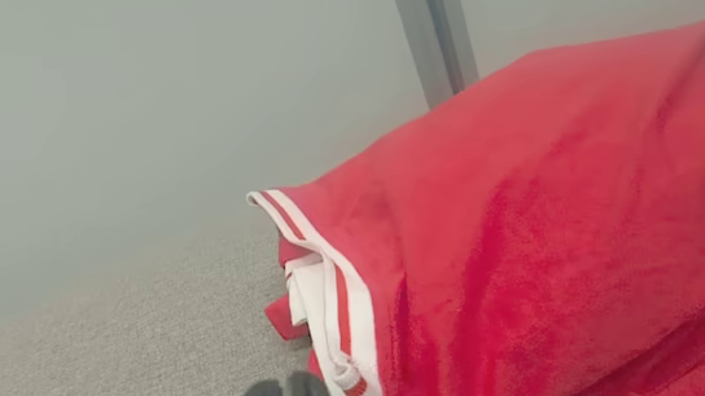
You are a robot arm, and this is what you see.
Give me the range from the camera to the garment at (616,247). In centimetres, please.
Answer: That's 20.1 cm.
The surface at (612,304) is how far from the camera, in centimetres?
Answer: Its depth is about 19.4 cm.
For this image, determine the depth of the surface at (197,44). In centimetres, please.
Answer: Its depth is about 66.9 cm.
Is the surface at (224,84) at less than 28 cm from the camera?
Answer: No
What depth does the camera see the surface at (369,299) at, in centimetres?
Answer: About 21.5 cm.
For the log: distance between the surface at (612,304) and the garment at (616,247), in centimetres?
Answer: About 1.8 cm.
